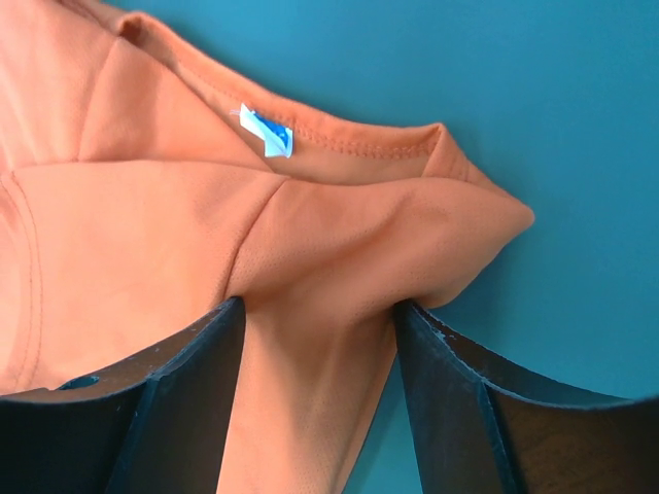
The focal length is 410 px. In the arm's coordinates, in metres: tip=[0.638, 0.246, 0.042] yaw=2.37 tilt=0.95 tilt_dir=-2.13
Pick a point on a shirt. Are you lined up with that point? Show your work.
Shirt: pixel (340, 247)
Going straight down, the gripper lands at: (319, 305)
Error right in the picture: about 0.011 m
Error up in the picture: about 0.020 m
Picture right, in the arm's axes = (cos(yaw), sin(yaw)) = (cos(2.37), sin(2.37)) = (-0.717, 0.697)
Picture up, in the arm's axes = (-sin(yaw), cos(yaw)) = (-0.697, -0.717)
Move = error right * picture right + error up * picture up = 0.011 * (-0.717, 0.697) + 0.020 * (-0.697, -0.717) = (-0.022, -0.007) m
New position = tip + move = (0.638, 0.246) + (-0.022, -0.007) = (0.616, 0.239) m
Length of the move = sqrt((-0.022)^2 + (-0.007)^2) = 0.023 m
Lined up (within 0.02 m)? 0.023 >= 0.02, so no
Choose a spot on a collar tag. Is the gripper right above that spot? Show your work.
Collar tag: pixel (266, 132)
Going straight down, the gripper lands at: (319, 305)
Error right in the picture: about -0.020 m
Error up in the picture: about 0.065 m
Picture right, in the arm's axes = (cos(yaw), sin(yaw)) = (cos(2.37), sin(2.37)) = (-0.717, 0.697)
Picture up, in the arm's axes = (-sin(yaw), cos(yaw)) = (-0.697, -0.717)
Move = error right * picture right + error up * picture up = -0.020 * (-0.717, 0.697) + 0.065 * (-0.697, -0.717) = (-0.031, -0.061) m
New position = tip + move = (0.638, 0.246) + (-0.031, -0.061) = (0.607, 0.185) m
Length of the move = sqrt((-0.031)^2 + (-0.061)^2) = 0.068 m
Lined up (within 0.02 m)? 0.068 >= 0.02, so no
